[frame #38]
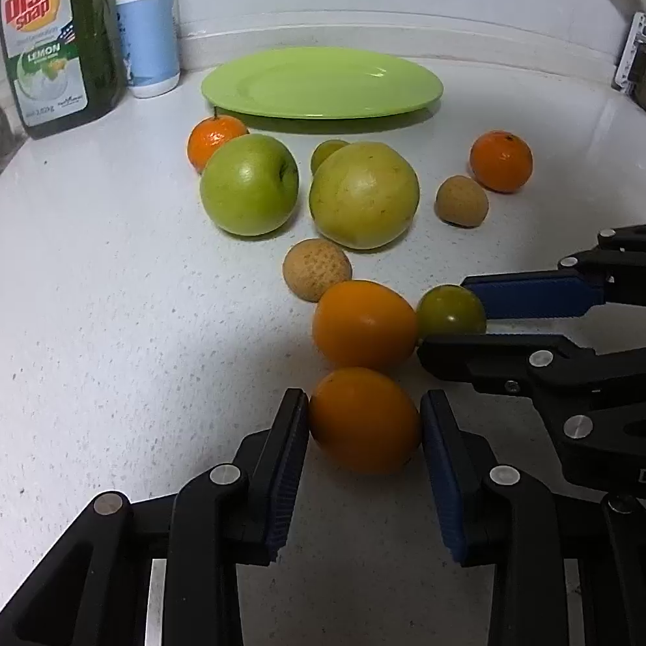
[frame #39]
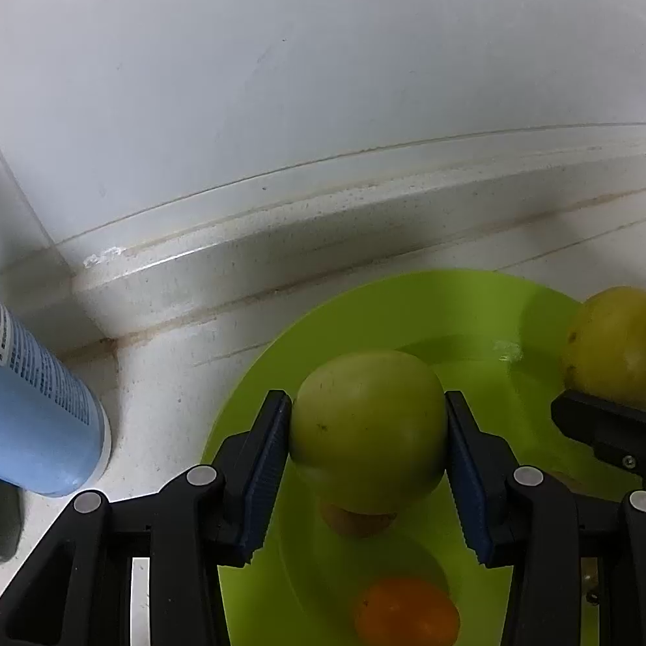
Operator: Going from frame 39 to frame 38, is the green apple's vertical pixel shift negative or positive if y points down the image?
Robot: Negative
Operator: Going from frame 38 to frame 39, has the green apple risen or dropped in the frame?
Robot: Dropped
